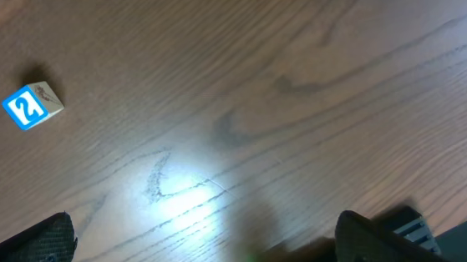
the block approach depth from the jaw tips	14.4 cm
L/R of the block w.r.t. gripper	left
